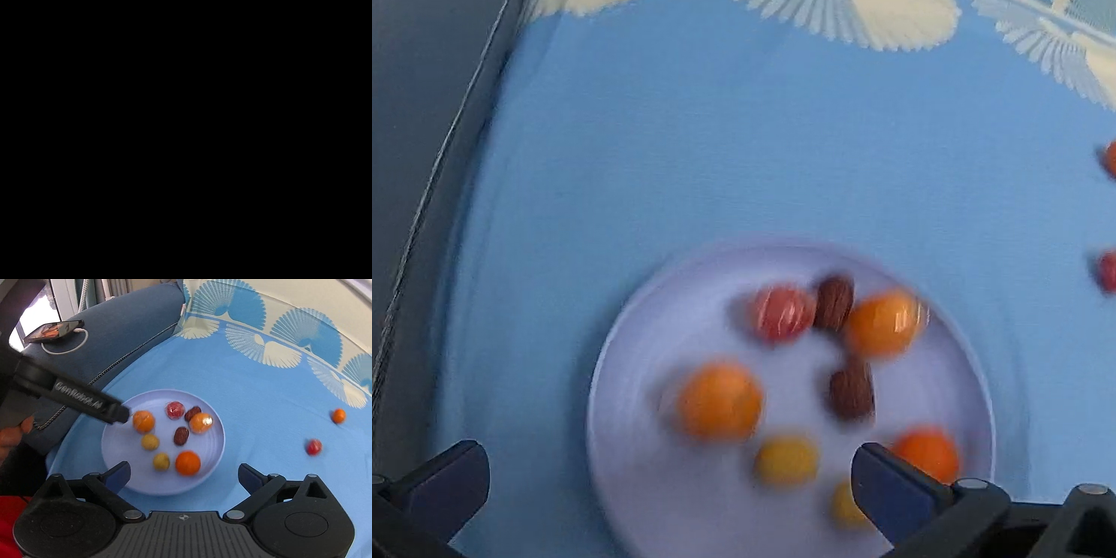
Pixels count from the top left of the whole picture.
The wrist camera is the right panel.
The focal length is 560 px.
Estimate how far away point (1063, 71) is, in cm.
43.6
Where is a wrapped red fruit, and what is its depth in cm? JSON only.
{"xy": [781, 312], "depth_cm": 26.7}
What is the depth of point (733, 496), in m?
0.24
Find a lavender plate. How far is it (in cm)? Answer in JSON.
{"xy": [616, 381], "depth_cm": 25.0}
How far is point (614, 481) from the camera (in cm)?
22.7
